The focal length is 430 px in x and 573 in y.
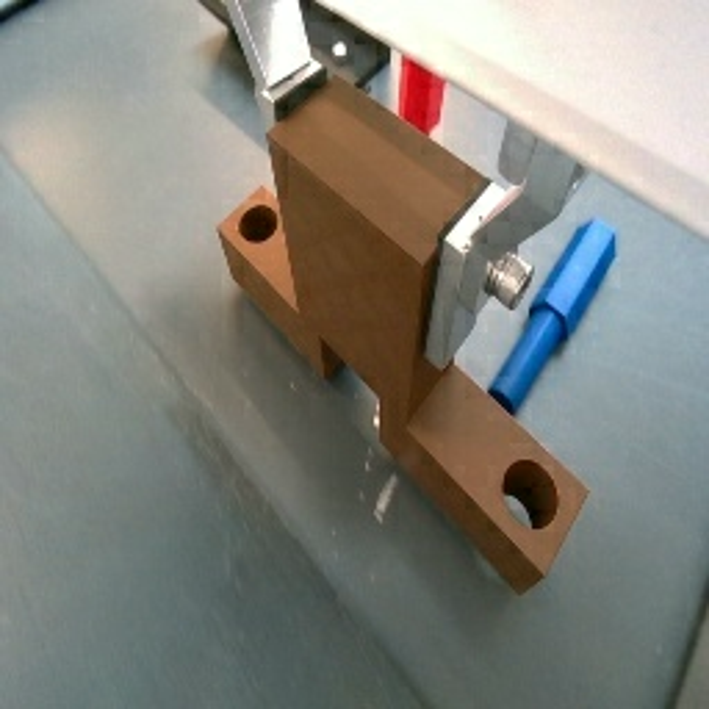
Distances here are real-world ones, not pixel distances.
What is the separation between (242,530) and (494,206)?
127 millimetres

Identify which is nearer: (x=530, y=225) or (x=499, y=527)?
(x=530, y=225)

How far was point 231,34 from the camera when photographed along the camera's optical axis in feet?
1.108

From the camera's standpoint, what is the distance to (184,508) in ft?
0.531

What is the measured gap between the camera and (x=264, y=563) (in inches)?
6.40

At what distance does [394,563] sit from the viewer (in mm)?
184

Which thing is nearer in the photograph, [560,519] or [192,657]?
[192,657]

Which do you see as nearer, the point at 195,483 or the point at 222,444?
the point at 195,483

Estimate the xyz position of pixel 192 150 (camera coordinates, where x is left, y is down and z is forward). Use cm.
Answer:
(10.3, -10.2, 28.8)

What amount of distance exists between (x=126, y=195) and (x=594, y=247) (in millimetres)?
275

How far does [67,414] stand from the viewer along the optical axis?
164 mm

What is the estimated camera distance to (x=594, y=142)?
0.063 meters

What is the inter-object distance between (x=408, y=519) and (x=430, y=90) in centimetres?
15.0

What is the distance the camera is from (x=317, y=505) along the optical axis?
0.638 ft

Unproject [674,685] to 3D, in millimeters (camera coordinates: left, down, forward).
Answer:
(-125, 95, 164)

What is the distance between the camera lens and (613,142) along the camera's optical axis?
2.42 inches

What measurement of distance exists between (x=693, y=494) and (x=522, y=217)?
0.541 feet

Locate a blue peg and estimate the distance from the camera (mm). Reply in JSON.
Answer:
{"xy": [552, 303], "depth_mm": 209}

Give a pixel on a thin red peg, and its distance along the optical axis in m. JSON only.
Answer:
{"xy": [419, 92], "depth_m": 0.205}
